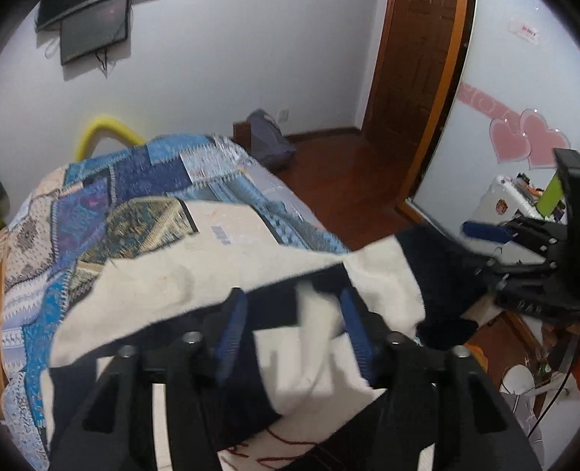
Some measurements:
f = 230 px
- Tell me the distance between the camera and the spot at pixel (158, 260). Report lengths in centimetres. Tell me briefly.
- About 26.5 cm from the camera.
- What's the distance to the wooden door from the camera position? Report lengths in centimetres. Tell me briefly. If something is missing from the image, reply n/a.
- Looks like 127.2 cm.
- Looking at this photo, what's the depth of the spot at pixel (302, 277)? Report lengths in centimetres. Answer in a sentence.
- I'd estimate 28.2 cm.
